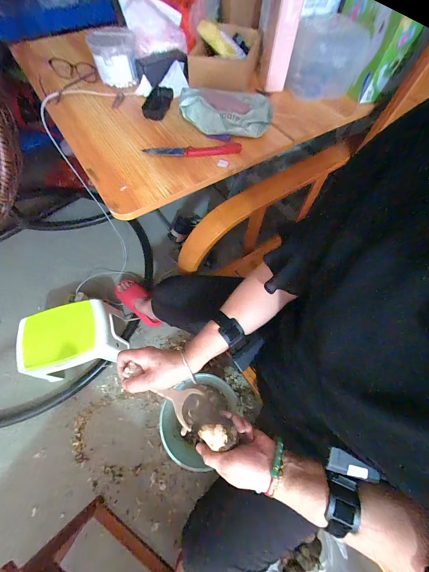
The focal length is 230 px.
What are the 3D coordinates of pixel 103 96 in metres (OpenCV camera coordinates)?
(-0.282, -0.479, 0.573)

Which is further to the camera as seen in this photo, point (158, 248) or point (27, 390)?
point (158, 248)

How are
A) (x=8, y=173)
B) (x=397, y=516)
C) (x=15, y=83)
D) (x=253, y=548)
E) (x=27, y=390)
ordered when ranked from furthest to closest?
(x=15, y=83) → (x=27, y=390) → (x=8, y=173) → (x=253, y=548) → (x=397, y=516)

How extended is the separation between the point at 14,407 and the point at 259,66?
1.419m

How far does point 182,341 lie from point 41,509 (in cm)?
66.7

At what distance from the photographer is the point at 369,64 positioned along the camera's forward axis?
54.1 centimetres

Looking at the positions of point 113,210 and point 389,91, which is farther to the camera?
point 389,91

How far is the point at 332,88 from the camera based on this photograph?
0.569m

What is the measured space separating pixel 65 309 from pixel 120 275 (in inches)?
12.26

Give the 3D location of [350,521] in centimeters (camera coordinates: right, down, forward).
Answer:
(16.1, 28.1, 27.0)

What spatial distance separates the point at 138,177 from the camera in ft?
1.472

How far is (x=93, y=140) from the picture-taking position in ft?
1.617

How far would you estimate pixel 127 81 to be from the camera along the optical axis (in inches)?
23.38

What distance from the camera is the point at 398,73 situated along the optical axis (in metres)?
0.535

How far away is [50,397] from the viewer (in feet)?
2.811

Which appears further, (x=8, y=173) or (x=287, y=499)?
(x=8, y=173)

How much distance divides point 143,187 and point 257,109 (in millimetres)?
316

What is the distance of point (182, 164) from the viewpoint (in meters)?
0.464

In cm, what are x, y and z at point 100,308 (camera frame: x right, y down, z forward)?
(-42.5, 8.5, 84.7)

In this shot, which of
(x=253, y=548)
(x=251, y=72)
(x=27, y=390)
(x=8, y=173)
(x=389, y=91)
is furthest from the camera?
(x=27, y=390)

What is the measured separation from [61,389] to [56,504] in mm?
340

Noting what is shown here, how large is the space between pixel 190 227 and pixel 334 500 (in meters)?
0.948

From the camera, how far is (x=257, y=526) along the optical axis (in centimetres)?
40.6
